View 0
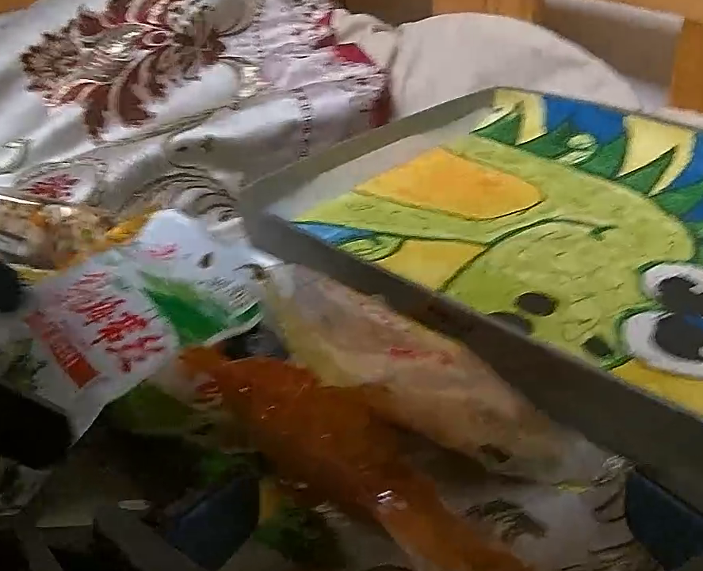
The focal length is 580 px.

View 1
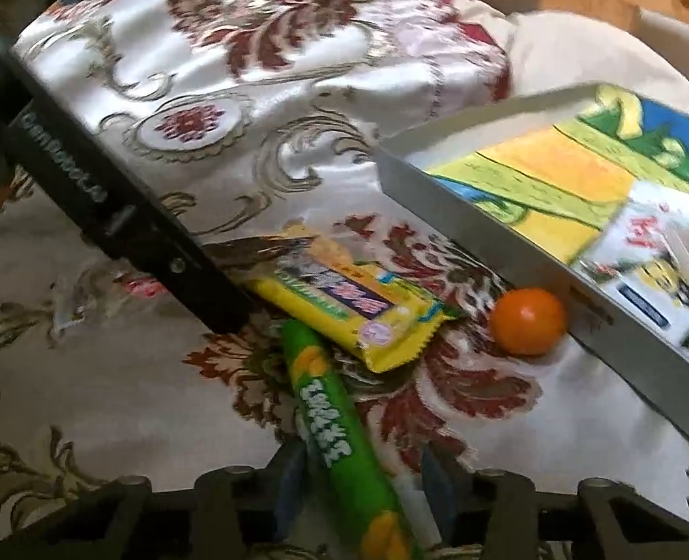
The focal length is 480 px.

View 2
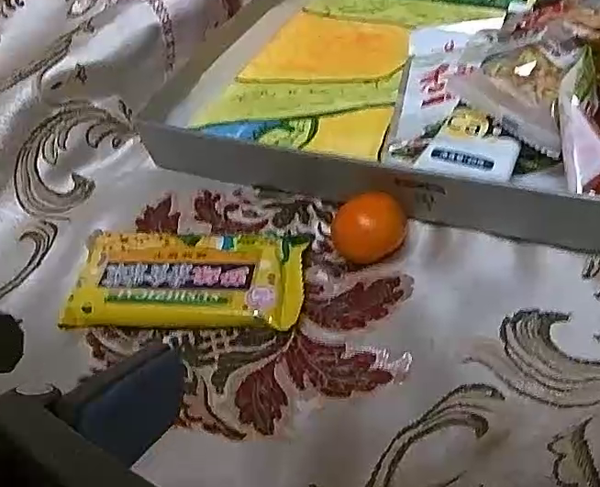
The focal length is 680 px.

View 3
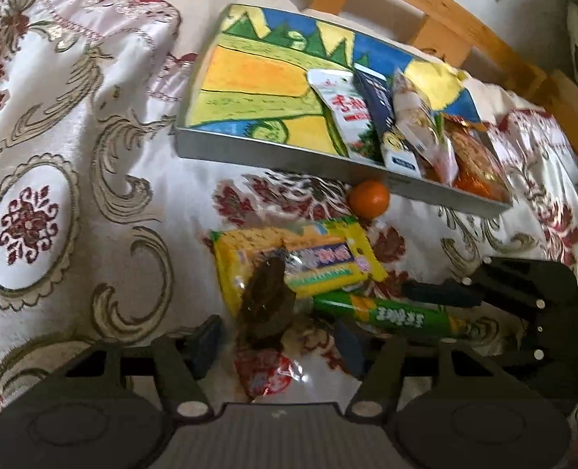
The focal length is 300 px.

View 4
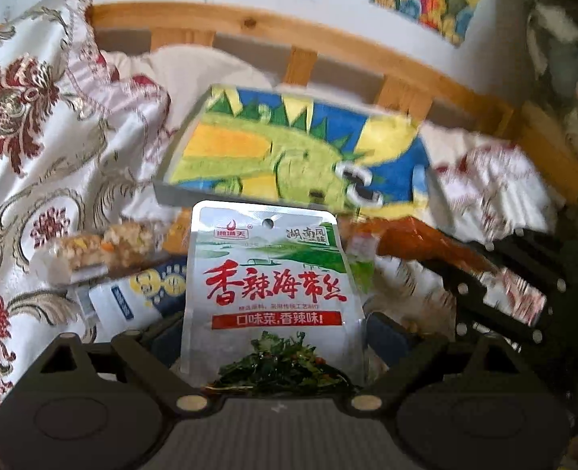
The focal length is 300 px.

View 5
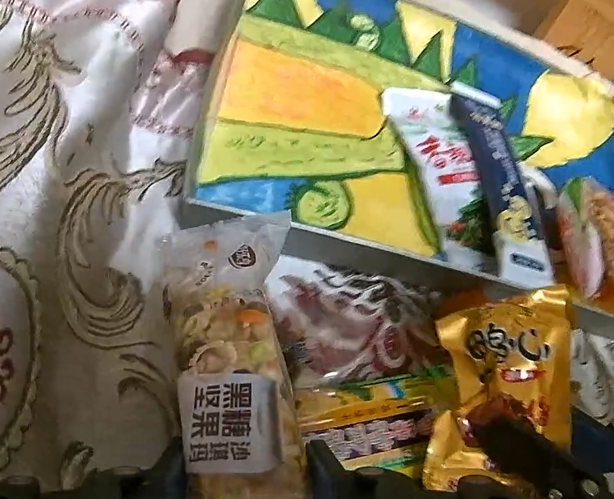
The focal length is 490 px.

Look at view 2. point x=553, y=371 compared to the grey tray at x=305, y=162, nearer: point x=553, y=371
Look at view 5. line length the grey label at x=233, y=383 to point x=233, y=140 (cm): 18.2
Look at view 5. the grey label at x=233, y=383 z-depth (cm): 14.2
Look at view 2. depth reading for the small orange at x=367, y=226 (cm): 29.1
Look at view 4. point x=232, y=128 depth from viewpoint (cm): 41.8
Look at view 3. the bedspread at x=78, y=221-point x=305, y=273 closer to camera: bedspread at x=78, y=221
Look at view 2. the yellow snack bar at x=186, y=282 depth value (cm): 29.3
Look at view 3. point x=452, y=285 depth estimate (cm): 19.1
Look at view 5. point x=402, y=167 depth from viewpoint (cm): 31.3
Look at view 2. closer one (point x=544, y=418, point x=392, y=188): point x=544, y=418
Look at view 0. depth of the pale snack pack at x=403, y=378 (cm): 16.4
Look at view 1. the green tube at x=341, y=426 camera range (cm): 15.2
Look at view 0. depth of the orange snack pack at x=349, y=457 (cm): 15.6
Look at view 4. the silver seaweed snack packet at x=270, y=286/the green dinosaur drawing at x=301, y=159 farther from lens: green dinosaur drawing
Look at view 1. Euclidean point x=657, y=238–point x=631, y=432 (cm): 13.2
